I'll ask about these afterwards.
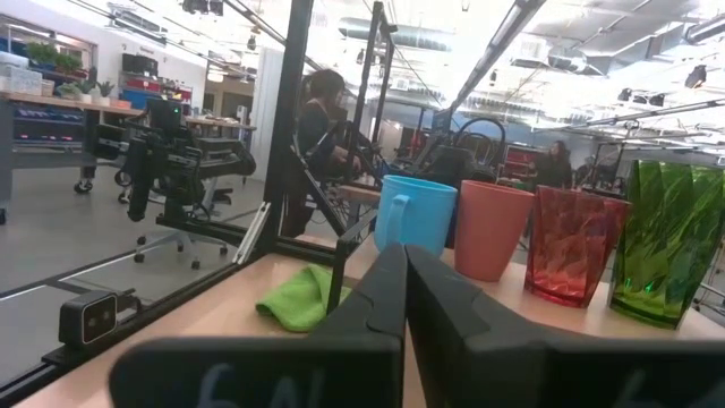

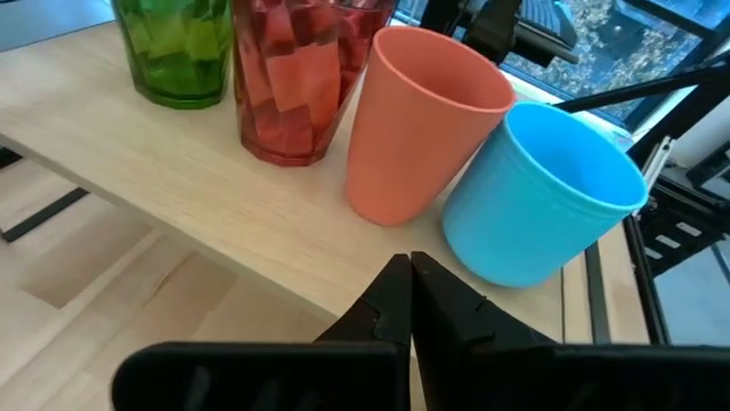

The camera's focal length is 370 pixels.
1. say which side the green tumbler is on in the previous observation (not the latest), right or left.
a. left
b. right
b
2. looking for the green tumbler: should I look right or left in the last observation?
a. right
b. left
b
